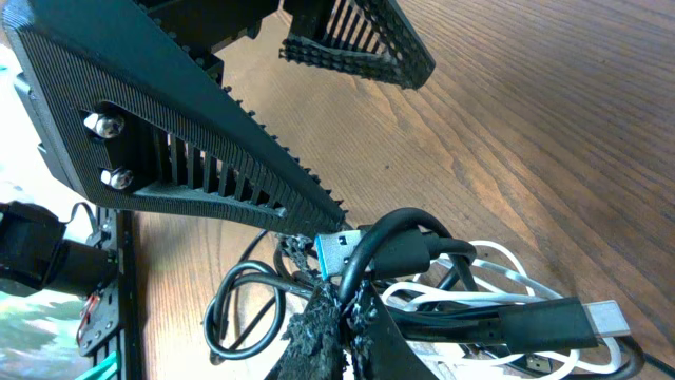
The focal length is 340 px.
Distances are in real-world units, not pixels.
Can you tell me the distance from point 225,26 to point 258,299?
0.268 metres

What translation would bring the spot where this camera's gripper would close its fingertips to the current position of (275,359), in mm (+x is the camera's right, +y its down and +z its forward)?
(-51, 116, 205)

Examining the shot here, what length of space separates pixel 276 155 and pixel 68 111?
45 mm

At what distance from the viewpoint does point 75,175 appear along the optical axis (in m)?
0.090

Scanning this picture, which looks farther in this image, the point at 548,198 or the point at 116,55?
the point at 548,198

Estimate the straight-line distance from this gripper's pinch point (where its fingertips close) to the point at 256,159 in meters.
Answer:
0.048

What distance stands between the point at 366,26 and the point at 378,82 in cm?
24.6

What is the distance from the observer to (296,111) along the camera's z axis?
446 millimetres

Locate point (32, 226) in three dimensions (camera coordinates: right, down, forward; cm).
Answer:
(-32.6, 4.1, 36.6)

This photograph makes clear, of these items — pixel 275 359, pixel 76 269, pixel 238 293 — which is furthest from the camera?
pixel 76 269

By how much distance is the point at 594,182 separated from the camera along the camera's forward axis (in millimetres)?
236

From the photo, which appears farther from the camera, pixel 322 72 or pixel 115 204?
pixel 322 72

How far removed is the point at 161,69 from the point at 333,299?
0.214 feet

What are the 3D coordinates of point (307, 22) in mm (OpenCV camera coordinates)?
(-13, -81, 166)

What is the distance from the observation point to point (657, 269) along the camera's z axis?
0.199 m

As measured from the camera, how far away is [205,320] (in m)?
0.348

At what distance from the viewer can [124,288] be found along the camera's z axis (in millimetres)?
431

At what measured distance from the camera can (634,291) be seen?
0.200 meters

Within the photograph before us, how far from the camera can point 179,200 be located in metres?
0.098

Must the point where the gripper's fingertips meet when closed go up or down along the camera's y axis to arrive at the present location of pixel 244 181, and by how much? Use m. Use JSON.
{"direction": "up", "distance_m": 0.037}

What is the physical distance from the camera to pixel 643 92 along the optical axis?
24.6cm

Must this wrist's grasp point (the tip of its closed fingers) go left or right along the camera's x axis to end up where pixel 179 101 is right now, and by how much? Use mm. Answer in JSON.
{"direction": "left", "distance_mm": 32}

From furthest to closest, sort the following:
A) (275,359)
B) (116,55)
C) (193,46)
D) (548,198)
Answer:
(275,359), (548,198), (193,46), (116,55)

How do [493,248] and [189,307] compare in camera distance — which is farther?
[189,307]

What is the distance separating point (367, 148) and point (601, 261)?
8.44 inches

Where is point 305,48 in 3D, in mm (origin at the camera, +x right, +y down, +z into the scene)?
(-15, -71, 174)

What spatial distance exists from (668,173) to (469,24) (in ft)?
0.757
